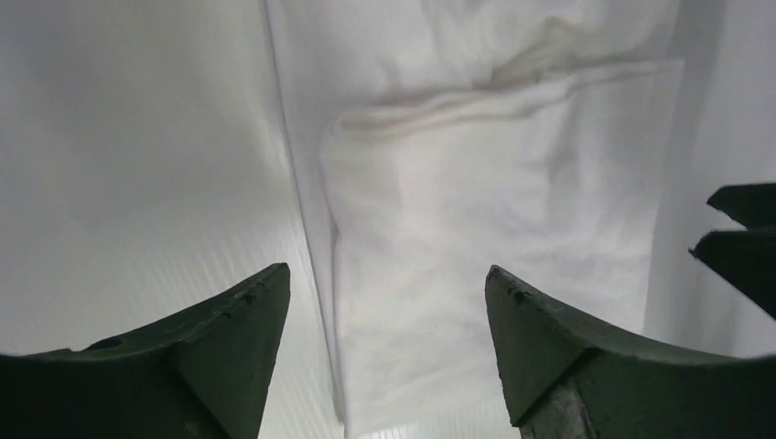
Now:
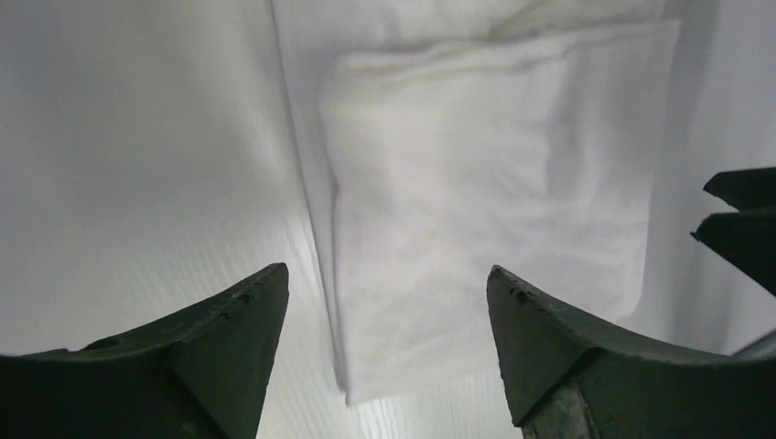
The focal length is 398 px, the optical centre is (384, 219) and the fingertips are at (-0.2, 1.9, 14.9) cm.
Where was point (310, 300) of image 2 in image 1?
[310, 333]
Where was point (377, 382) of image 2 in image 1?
[376, 416]
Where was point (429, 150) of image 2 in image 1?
[429, 193]
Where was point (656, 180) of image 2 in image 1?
[658, 215]
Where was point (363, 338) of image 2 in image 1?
[362, 375]
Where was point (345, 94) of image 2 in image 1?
[345, 146]
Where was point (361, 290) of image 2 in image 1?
[359, 328]
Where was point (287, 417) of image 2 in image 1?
out of view
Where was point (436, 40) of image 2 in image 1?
[437, 90]
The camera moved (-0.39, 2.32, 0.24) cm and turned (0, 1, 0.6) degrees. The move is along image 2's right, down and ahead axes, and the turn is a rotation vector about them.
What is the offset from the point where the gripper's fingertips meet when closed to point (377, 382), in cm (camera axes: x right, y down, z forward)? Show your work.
Match in image 1: (376, 416)
Lens distortion: small
Without the rotation = (376, 416) rotated by (0, -1, -0.6) degrees = (371, 416)
Parallax in y = 416 − 382 = 34 px
Pixels from centre = 416 − 219 = 197 px
Depth = (focal length × move down − pixels from centre × move ahead) ÷ parallax = (398 × 2.32 − 197 × 0.24) ÷ 34 = (923.36 − 47.28) ÷ 34 = 876.08 ÷ 34 = 25.8 cm
Right of the camera = (x − centre x) × depth ÷ focal length = (377 − 384) × 25.8 ÷ 398 = -0.5 cm
Down from the camera = (y − centre y) × depth ÷ focal length = (382 − 219) × 25.8 ÷ 398 = 10.6 cm
From the fingertips = (right, down, depth) − fingertips = (-0.5, 10.6, 25.8) − (-0.2, 1.9, 14.9) = (-0.3, 8.7, 10.9) cm
Would the fingertips close on that exact spot? no
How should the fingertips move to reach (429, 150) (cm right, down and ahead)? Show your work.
Match in image 1: (429, 193)
Lens distortion: small
Without the rotation = (429, 193) rotated by (0, -1, -0.6) degrees = (422, 193)
Parallax in y = 193 − 150 = 43 px
Pixels from centre = 193 − 219 = -26 px
Depth = (focal length × move down − pixels from centre × move ahead) ÷ parallax = (398 × 2.32 − (-26) × 0.24) ÷ 43 = (923.36 − (-6.24)) ÷ 43 = 929.6 ÷ 43 = 21.6 cm
Right of the camera = (x − centre x) × depth ÷ focal length = (429 − 384) × 21.6 ÷ 398 = 2.4 cm
Down from the camera = (y − centre y) × depth ÷ focal length = (150 − 219) × 21.6 ÷ 398 = -3.7 cm
From the fingertips = (right, down, depth) − fingertips = (2.4, -3.7, 21.6) − (-0.2, 1.9, 14.9) = (2.6, -5.6, 6.7) cm
Would the fingertips close on that exact spot? no
